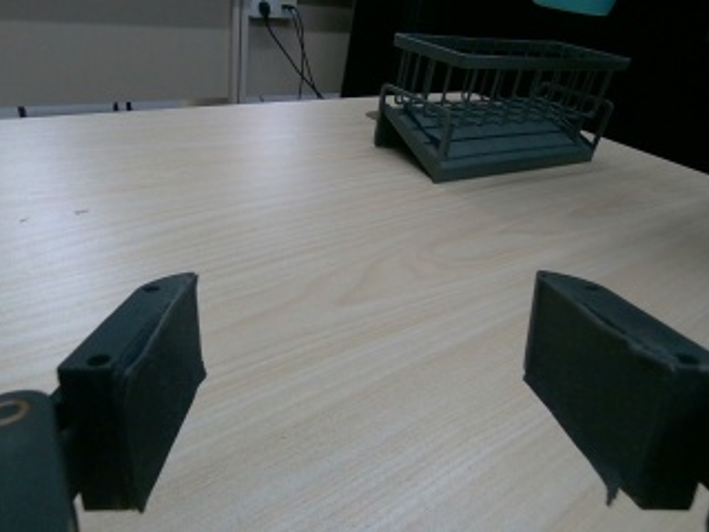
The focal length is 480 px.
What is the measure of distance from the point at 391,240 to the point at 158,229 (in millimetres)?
151

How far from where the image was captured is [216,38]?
1.590 m

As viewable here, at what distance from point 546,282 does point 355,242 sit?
0.229 meters

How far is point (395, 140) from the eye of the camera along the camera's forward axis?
0.490 m

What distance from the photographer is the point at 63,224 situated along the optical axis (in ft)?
0.924

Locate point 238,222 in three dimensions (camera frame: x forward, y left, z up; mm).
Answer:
(316, 78, 29)

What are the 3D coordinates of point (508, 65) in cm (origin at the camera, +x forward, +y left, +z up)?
(40.5, -12.7, 16.6)

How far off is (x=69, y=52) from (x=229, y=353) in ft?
4.936

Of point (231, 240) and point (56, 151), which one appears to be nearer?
point (231, 240)

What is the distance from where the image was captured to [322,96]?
6.296 ft

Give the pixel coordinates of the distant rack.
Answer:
(497,105)

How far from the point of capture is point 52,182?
32.3cm

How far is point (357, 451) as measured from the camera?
0.186 meters

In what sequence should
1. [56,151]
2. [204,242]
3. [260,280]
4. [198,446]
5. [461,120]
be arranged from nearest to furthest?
[198,446] < [260,280] < [204,242] < [56,151] < [461,120]

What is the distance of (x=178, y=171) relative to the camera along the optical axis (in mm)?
369

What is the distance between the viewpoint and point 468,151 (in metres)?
0.449

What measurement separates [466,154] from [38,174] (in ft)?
1.144

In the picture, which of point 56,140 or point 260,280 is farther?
point 56,140
